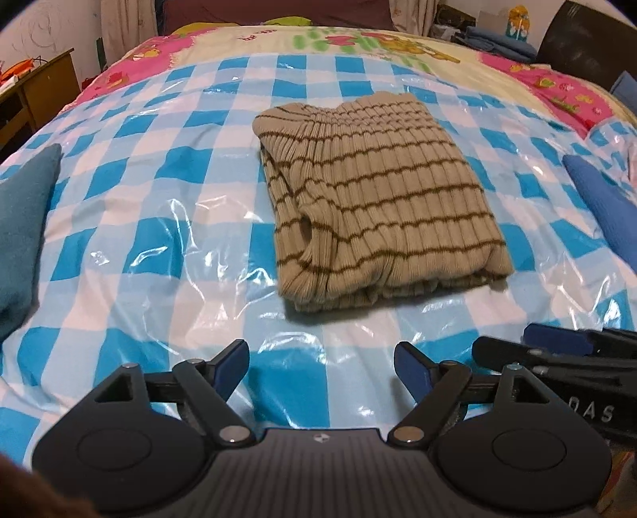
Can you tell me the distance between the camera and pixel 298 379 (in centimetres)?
17.5

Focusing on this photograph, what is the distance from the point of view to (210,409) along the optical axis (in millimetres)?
69

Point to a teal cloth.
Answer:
(24, 223)

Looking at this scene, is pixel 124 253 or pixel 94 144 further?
pixel 94 144

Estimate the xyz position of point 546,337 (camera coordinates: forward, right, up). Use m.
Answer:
(0.158, 0.155, -0.041)

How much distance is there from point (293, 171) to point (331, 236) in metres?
0.068

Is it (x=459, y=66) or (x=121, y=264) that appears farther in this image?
(x=459, y=66)

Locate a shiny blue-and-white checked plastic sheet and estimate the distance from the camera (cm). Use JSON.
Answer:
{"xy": [167, 275], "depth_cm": 20.3}

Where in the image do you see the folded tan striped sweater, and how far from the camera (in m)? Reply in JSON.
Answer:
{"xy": [378, 203], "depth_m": 0.217}

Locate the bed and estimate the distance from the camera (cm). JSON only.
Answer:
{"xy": [119, 223], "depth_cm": 22.7}

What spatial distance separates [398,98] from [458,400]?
34.5 cm

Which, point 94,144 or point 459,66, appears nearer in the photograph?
point 94,144

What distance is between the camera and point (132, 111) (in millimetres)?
348

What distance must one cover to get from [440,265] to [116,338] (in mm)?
231

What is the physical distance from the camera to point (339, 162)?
23.1 cm

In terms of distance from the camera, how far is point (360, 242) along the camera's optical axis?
0.642ft

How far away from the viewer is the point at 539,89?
59.9 centimetres

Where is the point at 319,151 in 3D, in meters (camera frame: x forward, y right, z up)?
(0.235, -0.002, 0.106)

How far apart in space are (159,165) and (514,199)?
0.400 m

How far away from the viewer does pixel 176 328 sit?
0.186 m

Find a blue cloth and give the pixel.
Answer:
(600,207)

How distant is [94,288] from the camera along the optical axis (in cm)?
19.0
